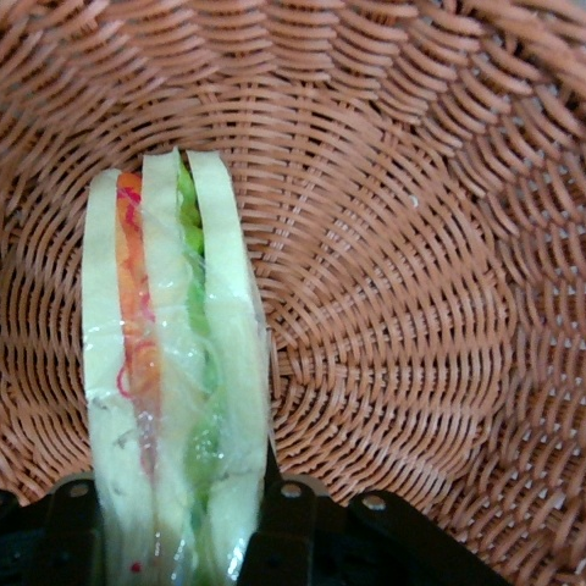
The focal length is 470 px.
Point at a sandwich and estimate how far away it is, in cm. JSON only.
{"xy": [171, 366], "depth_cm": 11.9}
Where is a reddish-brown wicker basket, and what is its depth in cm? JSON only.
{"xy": [427, 307], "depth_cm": 18.2}
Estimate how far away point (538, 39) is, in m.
0.12
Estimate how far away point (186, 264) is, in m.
0.13
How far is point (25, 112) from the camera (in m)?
0.16
